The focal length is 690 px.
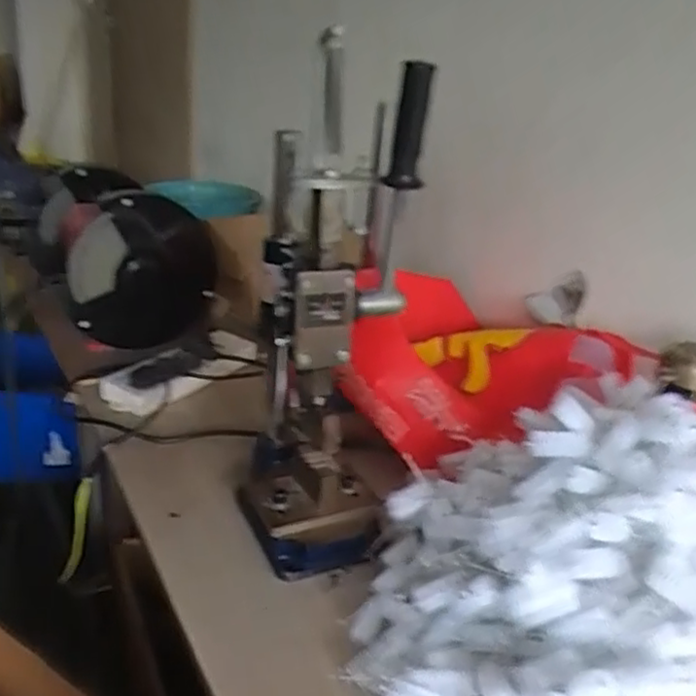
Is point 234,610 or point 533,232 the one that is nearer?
point 234,610

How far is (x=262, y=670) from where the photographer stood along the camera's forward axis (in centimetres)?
53.9

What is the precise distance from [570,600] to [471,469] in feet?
0.61

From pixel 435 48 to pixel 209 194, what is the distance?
1.39 meters

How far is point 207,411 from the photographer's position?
98.6 cm

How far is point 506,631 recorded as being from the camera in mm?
510

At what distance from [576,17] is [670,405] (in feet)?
1.75

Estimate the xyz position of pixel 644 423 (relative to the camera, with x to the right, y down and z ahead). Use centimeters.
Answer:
(23.4, 5.9, 54.4)

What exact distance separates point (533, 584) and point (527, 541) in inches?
1.16

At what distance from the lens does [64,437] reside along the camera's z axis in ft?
5.76

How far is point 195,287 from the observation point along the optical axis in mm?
1080

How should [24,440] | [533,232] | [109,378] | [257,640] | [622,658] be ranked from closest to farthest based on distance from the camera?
[622,658]
[257,640]
[109,378]
[533,232]
[24,440]

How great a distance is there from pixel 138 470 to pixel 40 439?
106.8 centimetres

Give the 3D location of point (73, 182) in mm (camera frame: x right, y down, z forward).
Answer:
(-459, -277, 1155)

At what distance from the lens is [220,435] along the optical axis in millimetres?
869

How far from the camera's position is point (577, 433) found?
548 mm

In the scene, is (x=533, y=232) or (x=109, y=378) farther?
(x=533, y=232)

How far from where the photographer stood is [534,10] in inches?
31.13

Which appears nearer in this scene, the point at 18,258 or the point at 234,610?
the point at 234,610

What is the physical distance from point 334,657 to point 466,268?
0.85 metres

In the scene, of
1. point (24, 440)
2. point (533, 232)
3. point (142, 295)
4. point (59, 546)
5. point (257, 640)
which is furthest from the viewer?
point (59, 546)

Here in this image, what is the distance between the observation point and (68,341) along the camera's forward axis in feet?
3.62

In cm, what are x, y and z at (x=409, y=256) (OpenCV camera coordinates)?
(11.2, -16.7, 126.0)
